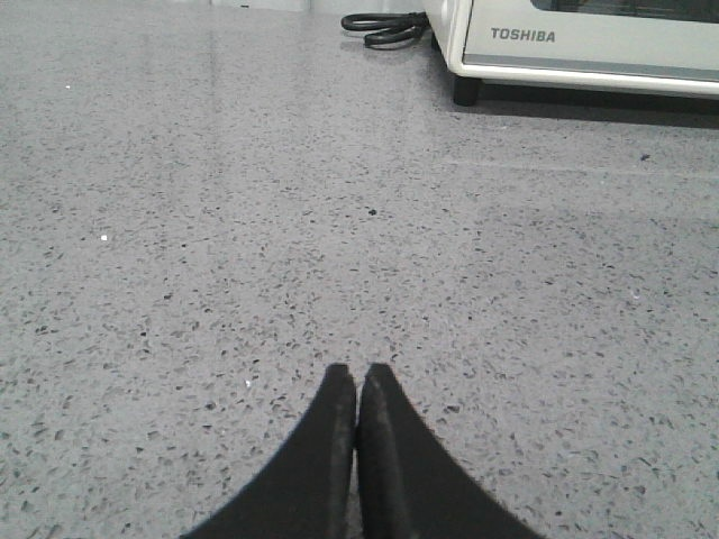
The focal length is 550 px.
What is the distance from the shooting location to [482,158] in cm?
32.0

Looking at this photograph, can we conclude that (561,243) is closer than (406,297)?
No

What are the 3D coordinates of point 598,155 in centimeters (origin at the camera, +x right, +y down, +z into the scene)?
(14.1, -5.4, 33.1)

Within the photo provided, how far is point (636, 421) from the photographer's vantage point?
0.561ft

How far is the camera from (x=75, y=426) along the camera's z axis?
0.157 meters

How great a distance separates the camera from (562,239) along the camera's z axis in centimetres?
25.4

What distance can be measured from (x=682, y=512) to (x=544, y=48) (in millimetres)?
281

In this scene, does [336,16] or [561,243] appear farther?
[336,16]

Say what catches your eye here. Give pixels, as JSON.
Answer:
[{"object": "black cable", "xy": [388, 29]}]

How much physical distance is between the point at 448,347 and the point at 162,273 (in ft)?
0.369

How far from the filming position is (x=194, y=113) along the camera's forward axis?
1.139ft

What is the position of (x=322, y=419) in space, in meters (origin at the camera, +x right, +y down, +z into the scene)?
(-0.006, 0.027, 0.088)

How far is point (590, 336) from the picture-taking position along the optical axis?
0.202m

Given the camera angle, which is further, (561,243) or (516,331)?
(561,243)

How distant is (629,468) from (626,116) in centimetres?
29.7

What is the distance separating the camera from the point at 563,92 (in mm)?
388

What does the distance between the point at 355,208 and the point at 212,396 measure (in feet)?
0.405

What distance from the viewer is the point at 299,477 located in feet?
0.238
